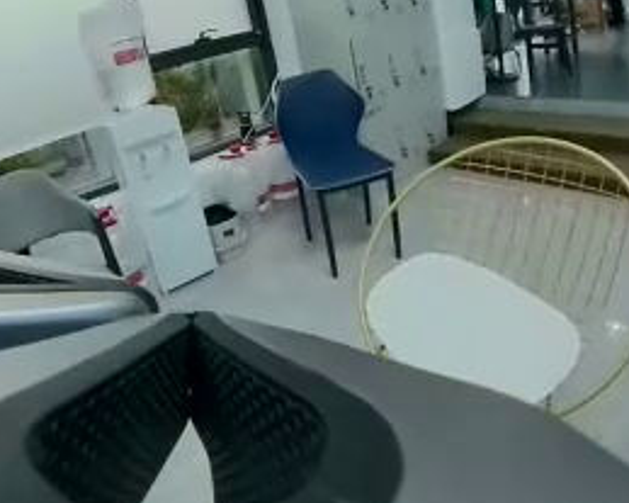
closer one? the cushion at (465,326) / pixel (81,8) The cushion at (465,326).
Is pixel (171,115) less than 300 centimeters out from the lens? Yes.
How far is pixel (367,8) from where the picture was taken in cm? Around 173 centimeters.
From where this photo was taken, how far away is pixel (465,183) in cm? Around 217 centimeters.
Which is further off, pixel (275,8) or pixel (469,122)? Pixel (469,122).
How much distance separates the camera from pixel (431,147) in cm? Around 245 centimeters.
